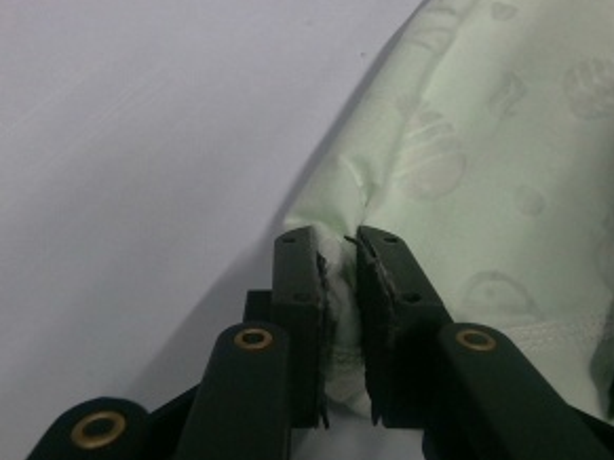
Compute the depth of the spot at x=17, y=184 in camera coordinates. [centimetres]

11.5 cm

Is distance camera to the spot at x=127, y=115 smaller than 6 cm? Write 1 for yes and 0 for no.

0

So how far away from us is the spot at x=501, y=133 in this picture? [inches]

4.7 in

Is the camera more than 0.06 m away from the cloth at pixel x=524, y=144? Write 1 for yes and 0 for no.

1

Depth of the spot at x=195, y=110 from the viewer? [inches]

5.2 in

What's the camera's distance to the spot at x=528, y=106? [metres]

0.127 m

